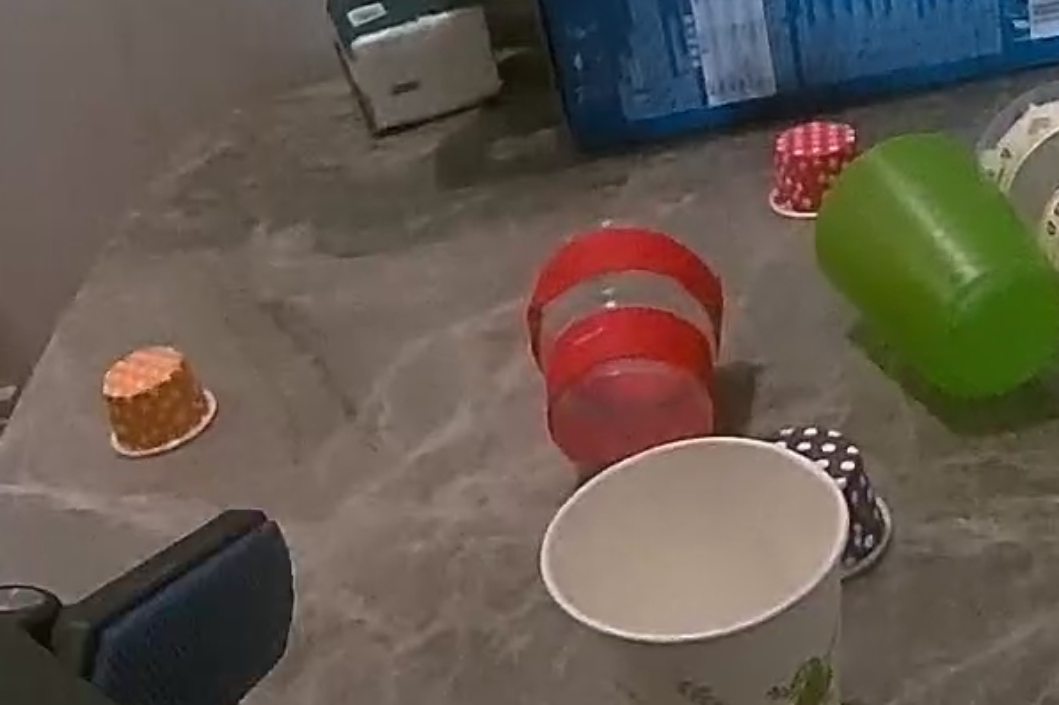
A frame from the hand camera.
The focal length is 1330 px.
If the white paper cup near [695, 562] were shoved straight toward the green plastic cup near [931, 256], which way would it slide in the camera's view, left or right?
right
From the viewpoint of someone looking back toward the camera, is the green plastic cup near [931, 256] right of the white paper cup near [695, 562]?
no
